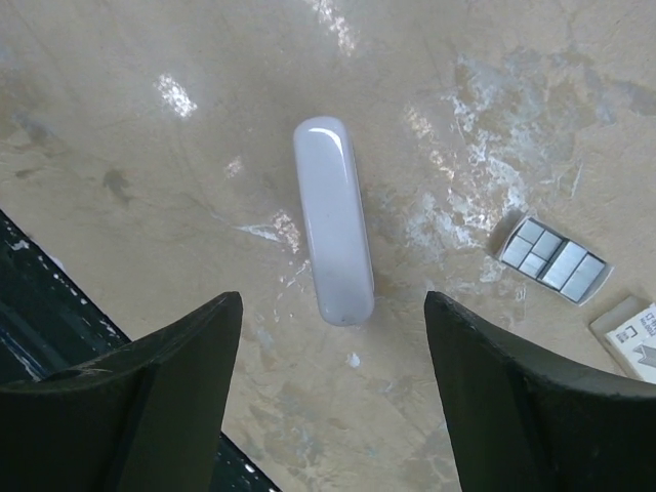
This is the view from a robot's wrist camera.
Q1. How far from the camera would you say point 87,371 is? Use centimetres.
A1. 7.6 centimetres

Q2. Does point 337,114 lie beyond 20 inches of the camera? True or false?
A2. false

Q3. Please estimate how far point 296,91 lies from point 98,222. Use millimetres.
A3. 147 millimetres

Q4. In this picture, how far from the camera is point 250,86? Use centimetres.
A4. 22.6 centimetres

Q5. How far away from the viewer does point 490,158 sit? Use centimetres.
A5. 22.6 centimetres

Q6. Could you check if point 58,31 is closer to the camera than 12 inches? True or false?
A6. true

